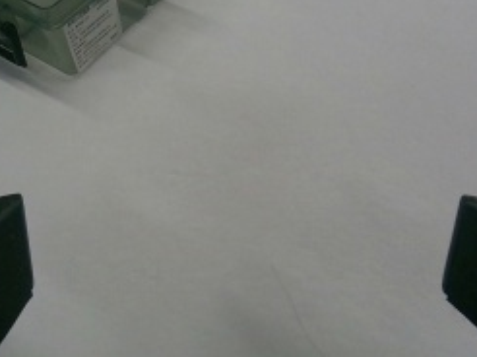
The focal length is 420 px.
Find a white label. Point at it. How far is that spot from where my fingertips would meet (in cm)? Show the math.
Where the fingertips would meet: pixel (228, 214), depth ≈ 11.2 cm
White label: pixel (94, 26), depth ≈ 20.0 cm
Forward = object depth - fingertip depth = 20.0 - 11.2 = 8.8 cm
Right of the fingertips ≈ -5.7 cm
Down from the fingertips ≈ -8.4 cm
Distance = √(forward² + right² + down²) = √(8.8² + (-5.7)² + (-8.4)²) = 13.4 cm
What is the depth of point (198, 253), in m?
0.17
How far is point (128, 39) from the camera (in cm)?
22.7
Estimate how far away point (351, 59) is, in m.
0.21
